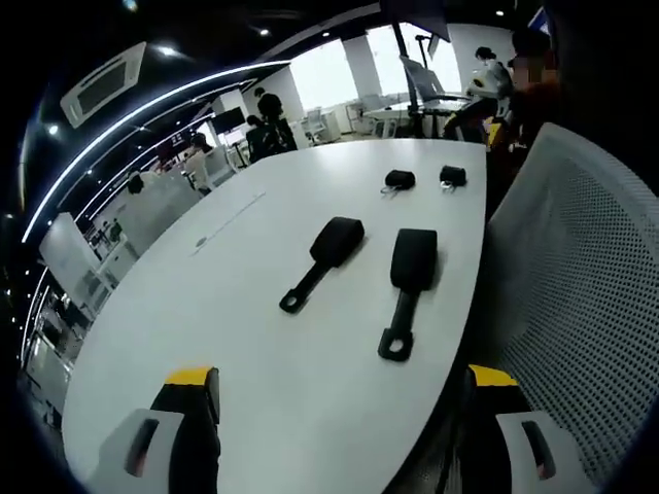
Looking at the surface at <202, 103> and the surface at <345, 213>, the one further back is the surface at <202, 103>.
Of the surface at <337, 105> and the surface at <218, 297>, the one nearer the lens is the surface at <218, 297>.
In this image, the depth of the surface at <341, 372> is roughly 7.3 inches.
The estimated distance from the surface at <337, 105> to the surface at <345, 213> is 168.6 inches.
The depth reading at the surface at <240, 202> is 22.5 inches.
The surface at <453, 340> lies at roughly 6.9 inches from the camera.
